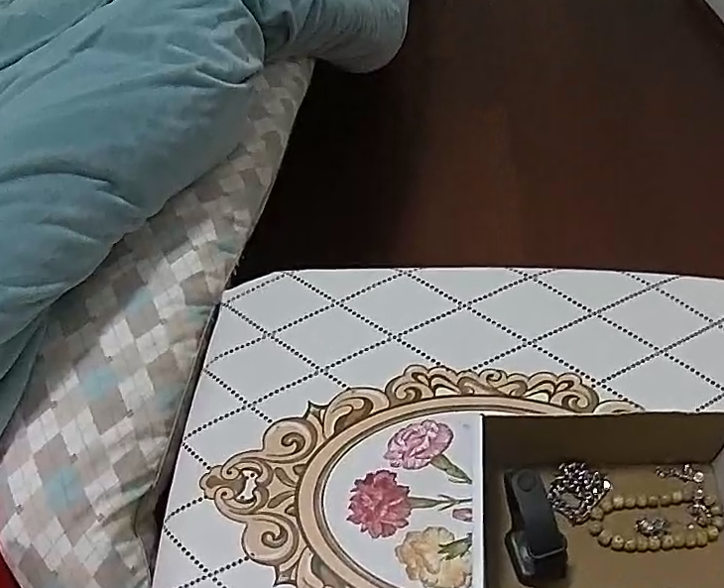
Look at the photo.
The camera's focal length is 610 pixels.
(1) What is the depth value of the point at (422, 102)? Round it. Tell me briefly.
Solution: About 153 centimeters from the camera.
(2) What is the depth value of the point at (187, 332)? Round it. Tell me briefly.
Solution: About 54 centimeters from the camera.
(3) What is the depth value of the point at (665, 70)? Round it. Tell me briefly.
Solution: About 155 centimeters from the camera.
